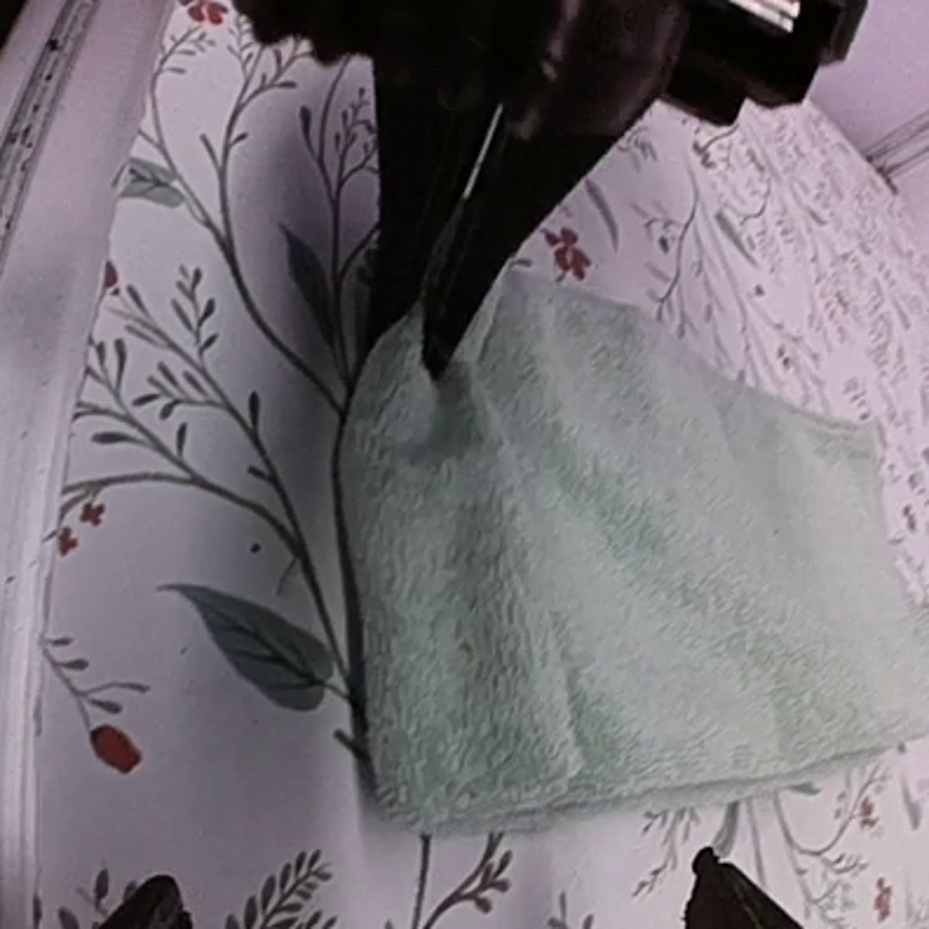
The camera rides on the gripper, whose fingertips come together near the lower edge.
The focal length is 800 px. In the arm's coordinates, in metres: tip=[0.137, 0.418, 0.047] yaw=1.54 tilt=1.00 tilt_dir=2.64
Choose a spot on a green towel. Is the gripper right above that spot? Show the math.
Green towel: at (632, 594)
Where the gripper would land: (302, 895)
Error right in the image ~ 0.072 m
Error up in the image ~ 0.061 m
Image right, in the arm's axes = (cos(yaw), sin(yaw)) = (cos(1.54), sin(1.54)) = (0.031, 1.000)
Image up, in the arm's axes = (-sin(yaw), cos(yaw)) = (-1.000, 0.031)
Move = error right * image right + error up * image up = 0.072 * (0.031, 1.000) + 0.061 * (-1.000, 0.031) = (-0.059, 0.074) m
New position = tip + move = (0.137, 0.418) + (-0.059, 0.074) = (0.078, 0.492) m
Distance to move = sqrt((-0.059)**2 + 0.074**2) = 0.095 m
Lined up (within 0.02 m)? 0.095 >= 0.02, so no
